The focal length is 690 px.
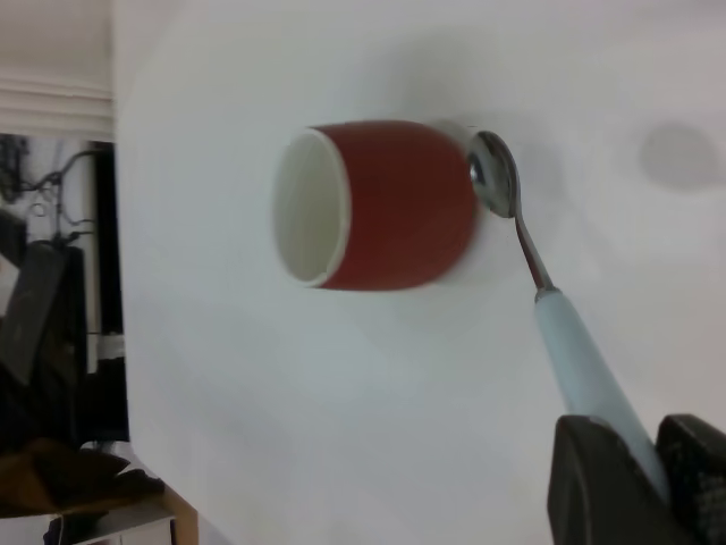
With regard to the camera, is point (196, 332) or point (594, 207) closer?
point (594, 207)

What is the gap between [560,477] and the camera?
119 millimetres

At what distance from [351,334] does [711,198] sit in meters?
0.253

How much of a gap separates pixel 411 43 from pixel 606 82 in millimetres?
133

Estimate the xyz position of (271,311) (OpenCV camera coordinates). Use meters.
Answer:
(-0.069, 0.026, 0.555)

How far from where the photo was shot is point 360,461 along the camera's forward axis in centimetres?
47.2

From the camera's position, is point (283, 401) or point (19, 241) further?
point (19, 241)

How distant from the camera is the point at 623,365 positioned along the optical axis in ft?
0.993

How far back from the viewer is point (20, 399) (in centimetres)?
159.5

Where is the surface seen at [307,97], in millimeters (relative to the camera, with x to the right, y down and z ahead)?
(-34, -128, 486)

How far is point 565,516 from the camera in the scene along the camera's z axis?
11.6 cm

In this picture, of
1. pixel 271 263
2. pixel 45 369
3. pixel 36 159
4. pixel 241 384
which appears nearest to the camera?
pixel 271 263

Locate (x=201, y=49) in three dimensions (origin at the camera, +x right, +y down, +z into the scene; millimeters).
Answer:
(-139, -205, 620)

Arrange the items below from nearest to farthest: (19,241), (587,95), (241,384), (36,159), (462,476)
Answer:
(587,95) < (462,476) < (241,384) < (36,159) < (19,241)

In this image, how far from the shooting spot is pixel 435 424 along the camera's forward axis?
406mm

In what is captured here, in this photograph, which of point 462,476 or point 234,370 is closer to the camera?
point 462,476

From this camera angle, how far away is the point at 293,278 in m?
0.351

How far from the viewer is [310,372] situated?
1.685 feet

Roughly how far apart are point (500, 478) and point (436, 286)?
0.109 m

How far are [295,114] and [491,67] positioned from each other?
7.47 inches

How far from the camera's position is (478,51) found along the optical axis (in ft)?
1.165

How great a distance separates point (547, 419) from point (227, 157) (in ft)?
1.219

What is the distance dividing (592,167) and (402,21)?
0.158m
